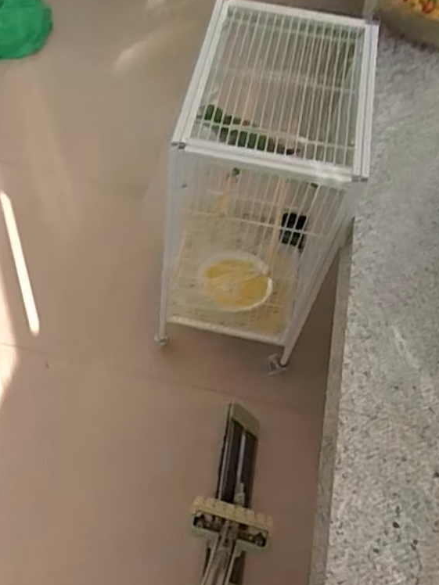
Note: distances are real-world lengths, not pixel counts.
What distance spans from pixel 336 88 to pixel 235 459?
783 millimetres

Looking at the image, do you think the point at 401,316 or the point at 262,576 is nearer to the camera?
the point at 401,316

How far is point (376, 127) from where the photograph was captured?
3.834 ft

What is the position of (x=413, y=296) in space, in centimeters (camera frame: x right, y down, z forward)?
(30.1, 0.8, 94.4)

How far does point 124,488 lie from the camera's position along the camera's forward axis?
138.9cm

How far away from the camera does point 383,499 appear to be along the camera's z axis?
74.3 cm

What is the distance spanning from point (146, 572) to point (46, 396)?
48.6 cm

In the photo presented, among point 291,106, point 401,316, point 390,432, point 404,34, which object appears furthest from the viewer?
point 404,34

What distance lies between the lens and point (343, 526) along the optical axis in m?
0.715

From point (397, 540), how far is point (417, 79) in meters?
0.956

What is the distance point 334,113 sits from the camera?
3.561ft

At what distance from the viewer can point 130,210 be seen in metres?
1.703

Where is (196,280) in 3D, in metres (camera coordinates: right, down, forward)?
(-0.054, -0.027, 1.378)

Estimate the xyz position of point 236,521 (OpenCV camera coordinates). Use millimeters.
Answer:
(30, 393, 988)

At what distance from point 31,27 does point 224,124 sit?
1572mm

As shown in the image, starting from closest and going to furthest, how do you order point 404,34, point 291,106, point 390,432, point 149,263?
point 390,432 → point 291,106 → point 404,34 → point 149,263

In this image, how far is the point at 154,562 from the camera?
1.282 m

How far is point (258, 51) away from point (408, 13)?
341 mm

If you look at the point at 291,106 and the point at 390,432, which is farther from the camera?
the point at 291,106

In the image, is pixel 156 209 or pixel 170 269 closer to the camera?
pixel 170 269

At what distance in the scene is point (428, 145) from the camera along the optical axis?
116.7 centimetres

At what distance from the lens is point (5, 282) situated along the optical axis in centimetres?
184.7

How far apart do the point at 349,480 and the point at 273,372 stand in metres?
0.760
